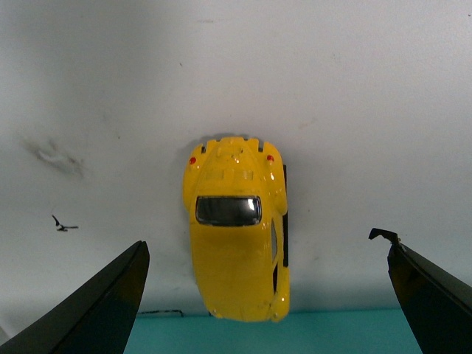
Measured at the fingertips, my distance to the teal box at pixel 332,334 is 10.3 cm.
